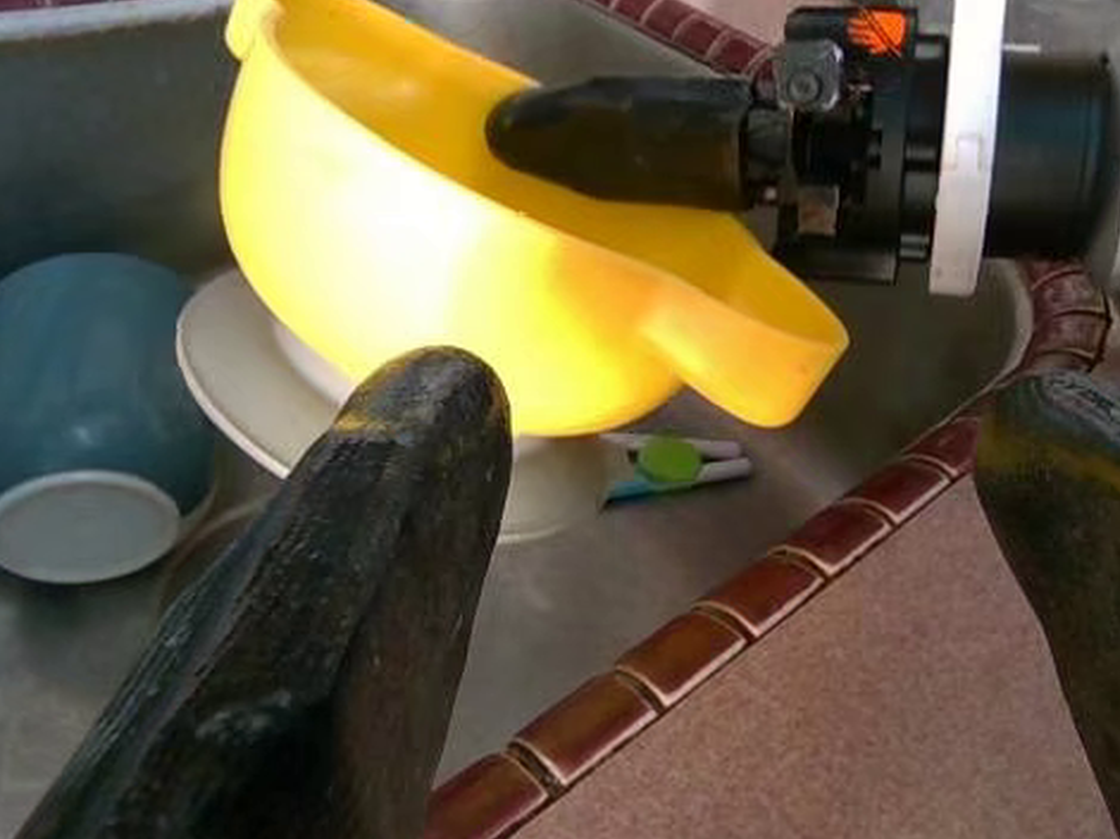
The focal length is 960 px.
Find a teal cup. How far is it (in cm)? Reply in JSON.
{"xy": [65, 473], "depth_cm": 28.1}
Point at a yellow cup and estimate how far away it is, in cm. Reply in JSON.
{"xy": [382, 234], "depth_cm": 15.5}
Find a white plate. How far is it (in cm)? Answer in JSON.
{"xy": [268, 389], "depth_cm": 19.9}
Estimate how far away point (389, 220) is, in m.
0.15
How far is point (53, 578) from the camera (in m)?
0.30
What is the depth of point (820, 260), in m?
0.21
